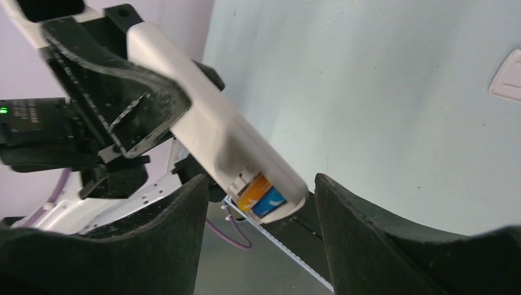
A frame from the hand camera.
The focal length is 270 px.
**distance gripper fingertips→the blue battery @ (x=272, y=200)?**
15 millimetres

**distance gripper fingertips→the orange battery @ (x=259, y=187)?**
9 millimetres

